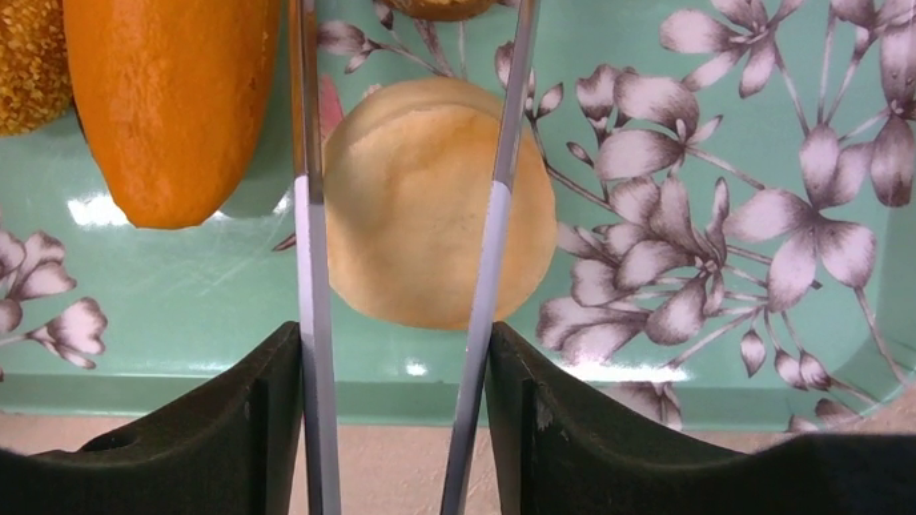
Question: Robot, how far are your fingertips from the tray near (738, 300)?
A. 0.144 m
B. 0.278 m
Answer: A

